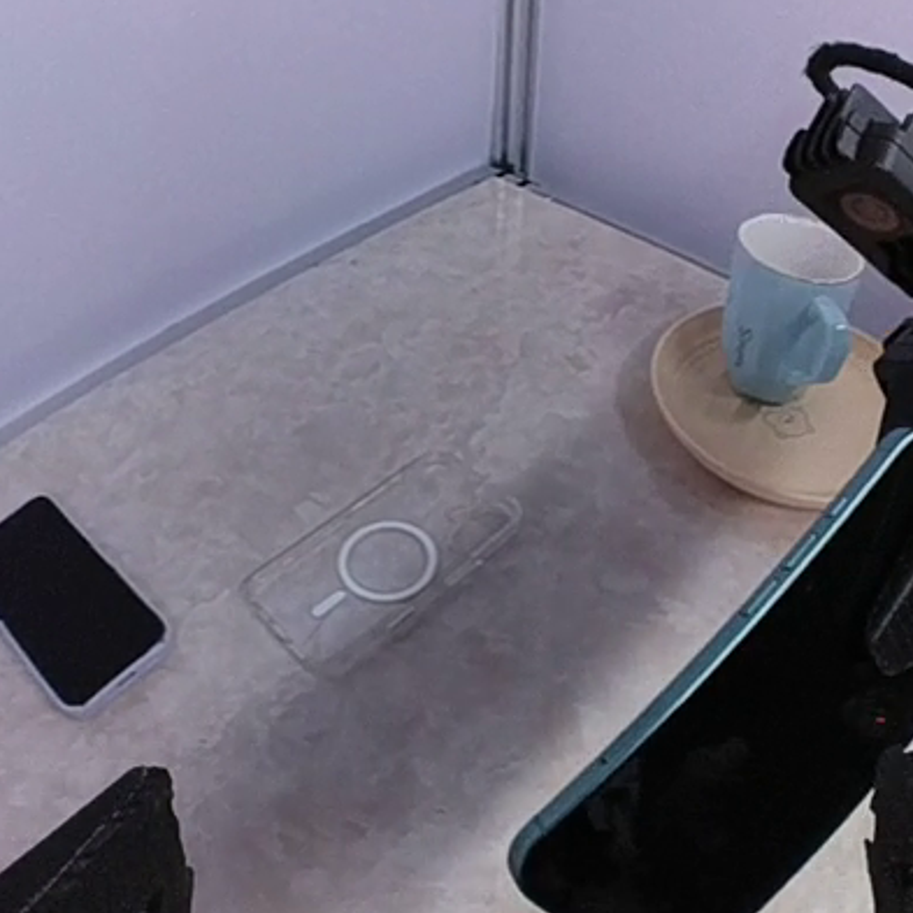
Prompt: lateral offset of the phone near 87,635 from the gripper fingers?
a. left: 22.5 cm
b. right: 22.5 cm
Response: a. left: 22.5 cm

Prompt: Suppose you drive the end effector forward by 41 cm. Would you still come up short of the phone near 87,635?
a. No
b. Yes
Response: a. No

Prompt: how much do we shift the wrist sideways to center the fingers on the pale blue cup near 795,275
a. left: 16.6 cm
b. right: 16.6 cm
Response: b. right: 16.6 cm

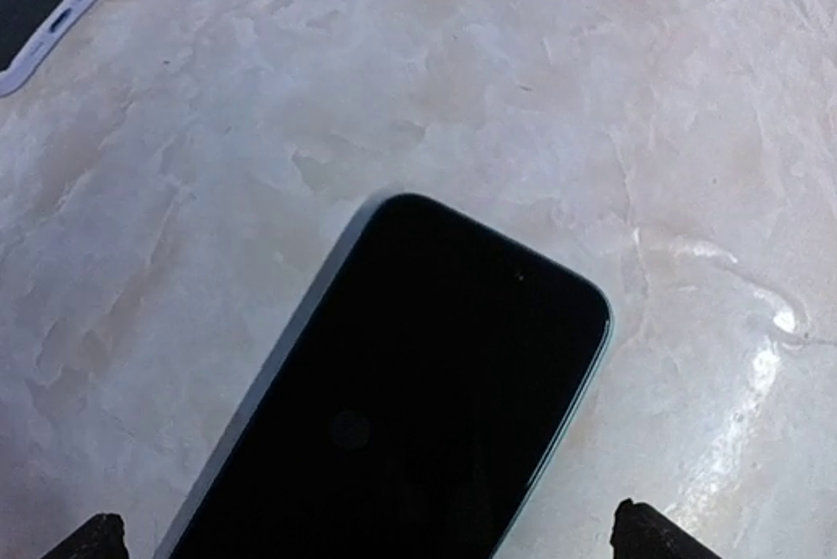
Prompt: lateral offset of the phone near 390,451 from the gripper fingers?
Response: Right: 0.6 cm

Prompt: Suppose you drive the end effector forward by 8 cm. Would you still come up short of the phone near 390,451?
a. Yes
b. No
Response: b. No

